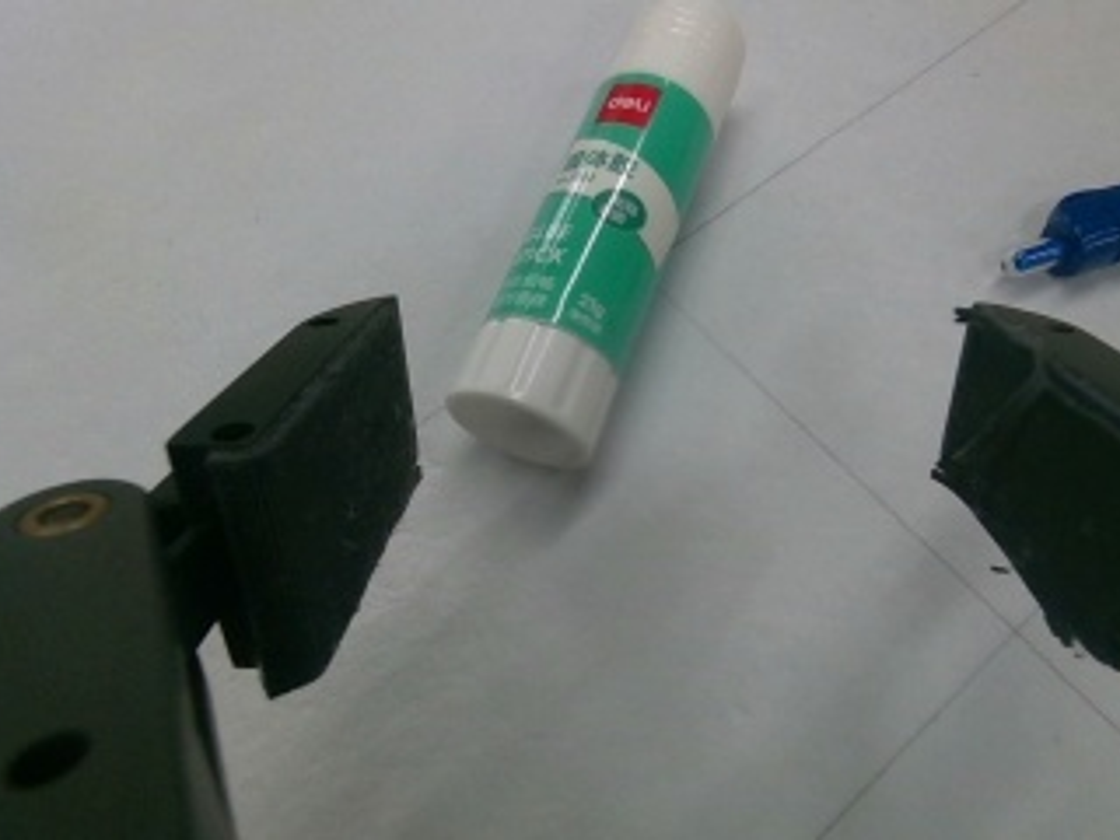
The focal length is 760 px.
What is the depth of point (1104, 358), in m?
0.09
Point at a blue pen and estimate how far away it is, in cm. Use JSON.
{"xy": [1118, 222], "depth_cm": 14.2}
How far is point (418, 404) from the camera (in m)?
0.14
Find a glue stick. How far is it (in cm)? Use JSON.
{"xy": [530, 400], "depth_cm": 11.4}
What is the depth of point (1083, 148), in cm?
16.2
